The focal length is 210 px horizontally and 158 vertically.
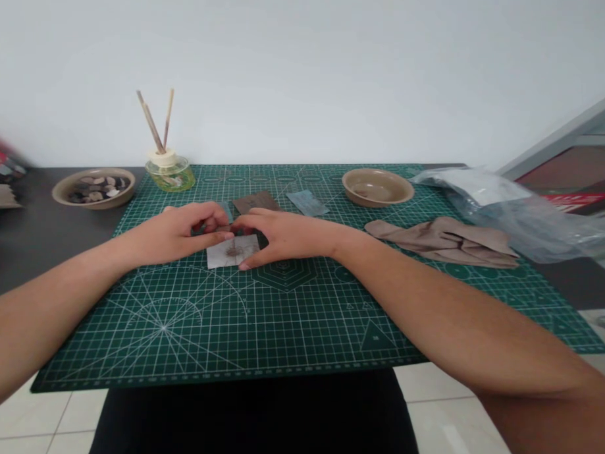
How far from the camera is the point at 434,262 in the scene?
1.061 ft

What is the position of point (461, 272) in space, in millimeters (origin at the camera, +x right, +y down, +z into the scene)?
(207, 81, 322)

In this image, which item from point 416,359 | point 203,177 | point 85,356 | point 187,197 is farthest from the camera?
point 203,177

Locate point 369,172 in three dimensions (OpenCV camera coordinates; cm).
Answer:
(10.9, -12.4, 37.6)

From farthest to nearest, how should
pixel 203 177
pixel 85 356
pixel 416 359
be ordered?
pixel 203 177 → pixel 416 359 → pixel 85 356

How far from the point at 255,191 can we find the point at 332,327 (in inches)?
11.61

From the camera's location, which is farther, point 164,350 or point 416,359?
point 416,359

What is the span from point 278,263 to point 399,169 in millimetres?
396

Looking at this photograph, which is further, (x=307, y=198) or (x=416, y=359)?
(x=307, y=198)

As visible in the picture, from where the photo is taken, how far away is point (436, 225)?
1.171 ft

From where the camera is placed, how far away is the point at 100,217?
289 millimetres

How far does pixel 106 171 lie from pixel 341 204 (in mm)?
402

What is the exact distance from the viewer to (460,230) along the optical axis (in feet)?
1.108

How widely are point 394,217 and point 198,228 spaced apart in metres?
0.317

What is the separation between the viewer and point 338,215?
0.362 m

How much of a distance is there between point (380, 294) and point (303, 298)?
0.276 feet

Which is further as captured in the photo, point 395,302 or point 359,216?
point 359,216

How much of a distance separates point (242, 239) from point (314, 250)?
0.121 meters

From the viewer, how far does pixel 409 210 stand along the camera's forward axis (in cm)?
39.9

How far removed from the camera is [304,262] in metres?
0.285

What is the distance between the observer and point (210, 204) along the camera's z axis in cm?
22.9

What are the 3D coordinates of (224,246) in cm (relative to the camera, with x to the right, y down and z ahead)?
(-11.3, 3.7, 27.9)

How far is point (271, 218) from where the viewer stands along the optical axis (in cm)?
24.8
